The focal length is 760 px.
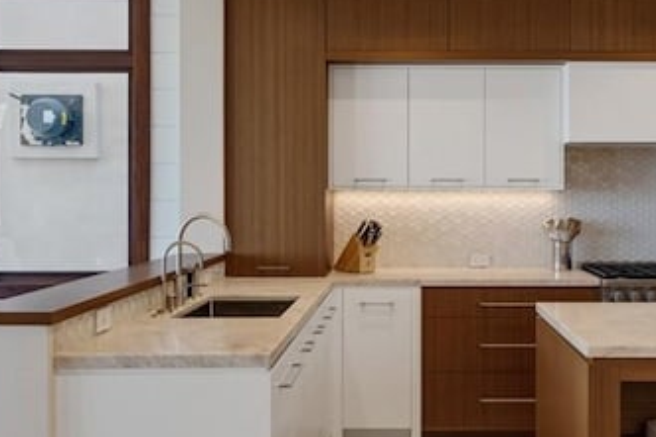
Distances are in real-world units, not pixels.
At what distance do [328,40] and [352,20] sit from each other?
0.61 ft

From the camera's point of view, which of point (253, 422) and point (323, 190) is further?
point (323, 190)

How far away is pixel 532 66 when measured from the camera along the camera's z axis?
14.9 feet

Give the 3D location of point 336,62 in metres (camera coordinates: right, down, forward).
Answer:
(0.06, -0.96, 4.62)

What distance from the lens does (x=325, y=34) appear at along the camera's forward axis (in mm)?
4556

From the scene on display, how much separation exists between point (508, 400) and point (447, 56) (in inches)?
81.3

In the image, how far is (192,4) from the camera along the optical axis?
181 inches

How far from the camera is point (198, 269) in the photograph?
3.83m

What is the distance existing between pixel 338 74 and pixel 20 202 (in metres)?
2.16

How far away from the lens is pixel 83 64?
4890mm

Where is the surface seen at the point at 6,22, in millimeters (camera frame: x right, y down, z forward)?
(-1988, -1230, 4938)

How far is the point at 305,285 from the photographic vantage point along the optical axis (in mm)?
4195

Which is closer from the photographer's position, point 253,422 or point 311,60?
point 253,422

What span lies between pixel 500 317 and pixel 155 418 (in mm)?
2431

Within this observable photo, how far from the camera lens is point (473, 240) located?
4929 mm

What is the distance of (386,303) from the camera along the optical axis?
440 centimetres

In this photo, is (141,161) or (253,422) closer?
(253,422)

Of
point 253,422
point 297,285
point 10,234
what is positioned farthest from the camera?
point 10,234

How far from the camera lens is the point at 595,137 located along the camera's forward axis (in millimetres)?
4388

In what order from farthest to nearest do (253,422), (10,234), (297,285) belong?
(10,234) → (297,285) → (253,422)

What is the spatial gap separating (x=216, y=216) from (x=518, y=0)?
2.25m

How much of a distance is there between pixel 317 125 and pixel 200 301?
144cm

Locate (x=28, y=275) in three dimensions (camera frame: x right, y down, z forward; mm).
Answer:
(-1850, 351, 4987)
